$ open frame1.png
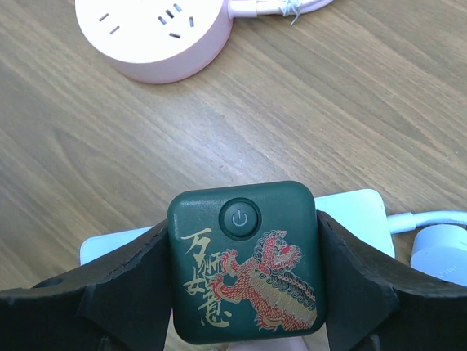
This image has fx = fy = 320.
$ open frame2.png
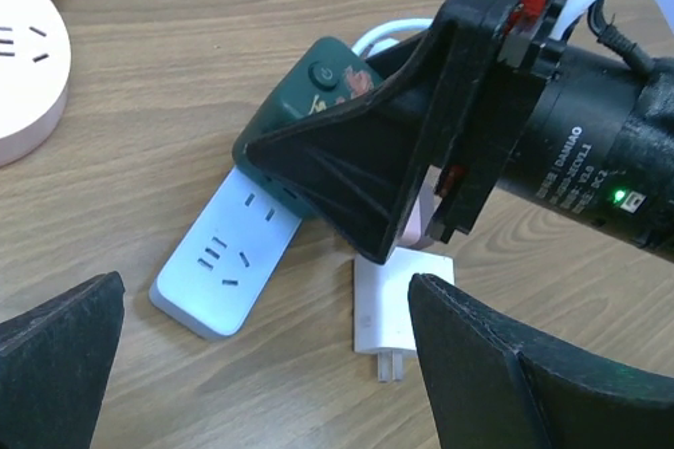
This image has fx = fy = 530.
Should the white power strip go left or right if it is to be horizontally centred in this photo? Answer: right
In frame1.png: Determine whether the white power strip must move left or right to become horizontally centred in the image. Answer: left
